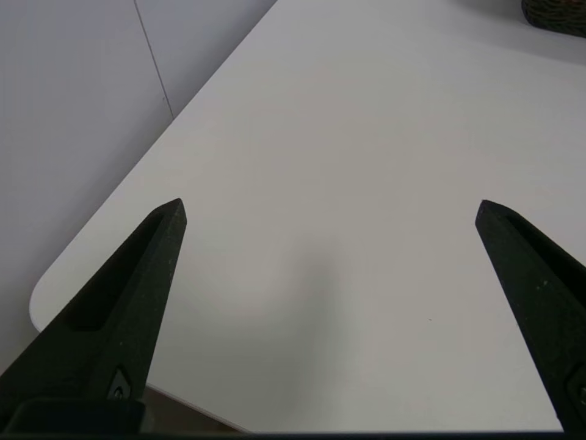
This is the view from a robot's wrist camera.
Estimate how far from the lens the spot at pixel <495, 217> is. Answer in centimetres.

The spot at pixel <495, 217> sits about 11.0cm away.

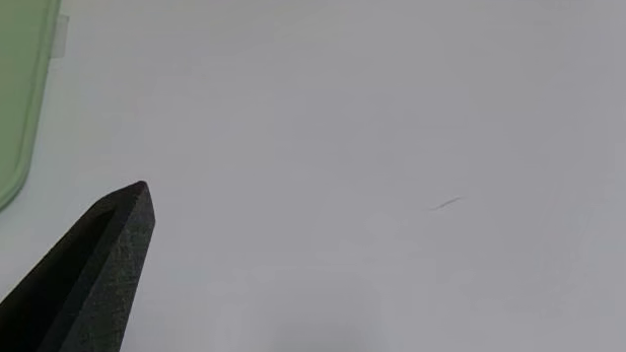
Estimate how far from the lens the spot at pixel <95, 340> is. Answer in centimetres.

The spot at pixel <95, 340> sits about 9.3cm away.

